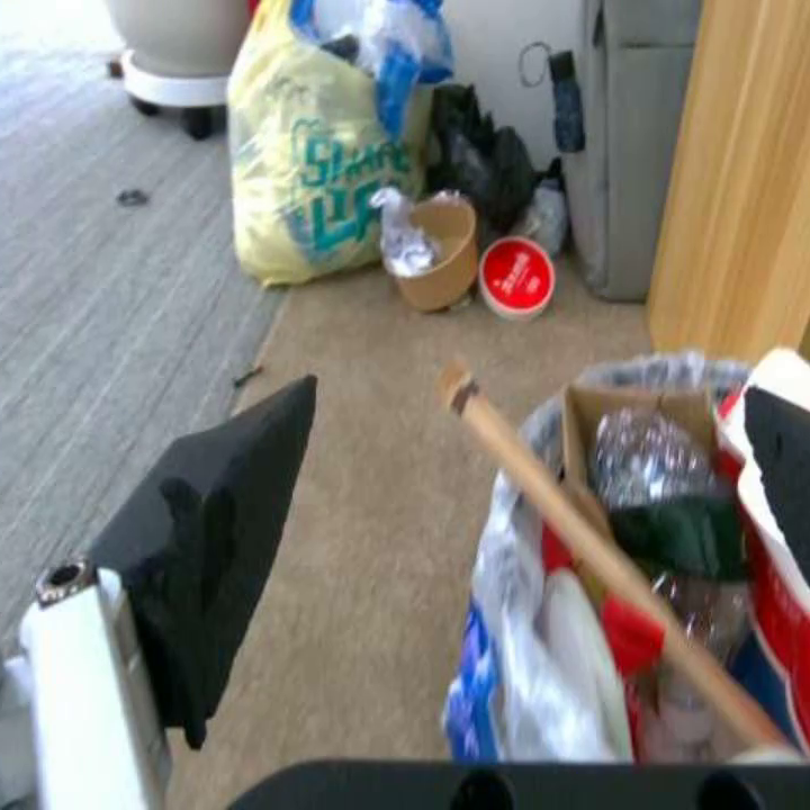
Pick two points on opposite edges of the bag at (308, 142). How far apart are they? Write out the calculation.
True span ≈ 29.0 cm
Edge pixels: (230, 142), (424, 142)
Span in pixels = 424 − 230 = 194 px
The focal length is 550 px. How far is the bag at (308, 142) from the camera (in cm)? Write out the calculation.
Distance from the camera = focal length × true span ÷ span in pixels = 550 × 29.0 ÷ 194 = 82.2 cm
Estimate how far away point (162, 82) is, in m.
1.13
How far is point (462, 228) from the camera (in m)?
0.81
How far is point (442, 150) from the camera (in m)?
0.84
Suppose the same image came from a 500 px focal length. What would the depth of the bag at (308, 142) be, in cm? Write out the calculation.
Distance from the camera = focal length × true span ÷ span in pixels = 500 × 29.0 ÷ 194 = 74.7 cm
